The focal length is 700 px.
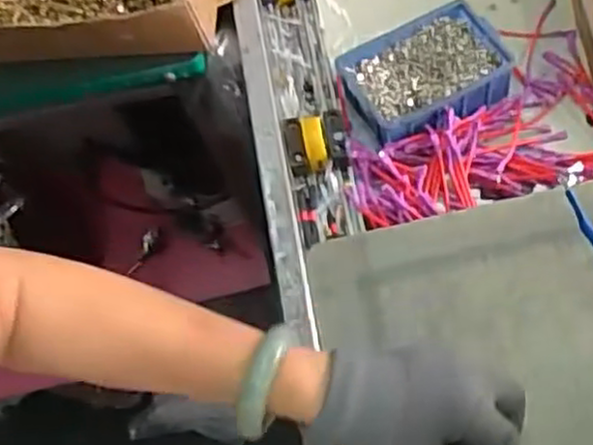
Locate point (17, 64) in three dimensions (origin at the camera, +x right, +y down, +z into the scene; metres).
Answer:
(-0.239, -0.134, 0.711)

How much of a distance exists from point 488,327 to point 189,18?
0.36 meters

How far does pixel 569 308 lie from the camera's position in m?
0.48

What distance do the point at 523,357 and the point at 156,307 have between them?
24.8 centimetres

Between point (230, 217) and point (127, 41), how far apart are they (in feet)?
1.31

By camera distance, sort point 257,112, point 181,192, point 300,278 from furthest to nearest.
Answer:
point 181,192 → point 257,112 → point 300,278

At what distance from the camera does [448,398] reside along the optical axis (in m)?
0.41

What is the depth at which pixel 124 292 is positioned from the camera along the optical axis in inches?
17.28

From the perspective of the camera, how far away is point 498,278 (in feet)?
1.67

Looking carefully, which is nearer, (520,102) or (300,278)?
(300,278)

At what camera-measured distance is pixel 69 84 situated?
0.72 metres

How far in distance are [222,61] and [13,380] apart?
533 mm

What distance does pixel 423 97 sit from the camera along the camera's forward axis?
0.67 m

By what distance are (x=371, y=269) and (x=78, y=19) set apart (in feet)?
1.09

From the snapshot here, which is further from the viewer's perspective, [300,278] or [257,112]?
[257,112]

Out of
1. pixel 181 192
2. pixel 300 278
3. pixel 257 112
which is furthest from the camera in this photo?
pixel 181 192

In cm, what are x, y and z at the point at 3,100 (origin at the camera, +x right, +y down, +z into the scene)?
(-26.1, -10.6, 73.4)

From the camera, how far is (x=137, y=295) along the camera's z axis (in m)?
0.44

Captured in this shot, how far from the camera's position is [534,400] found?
0.46 metres

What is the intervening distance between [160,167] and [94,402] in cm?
52.0

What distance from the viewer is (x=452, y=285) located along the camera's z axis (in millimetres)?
515

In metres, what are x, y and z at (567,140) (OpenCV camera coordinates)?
(0.259, -0.079, 0.652)
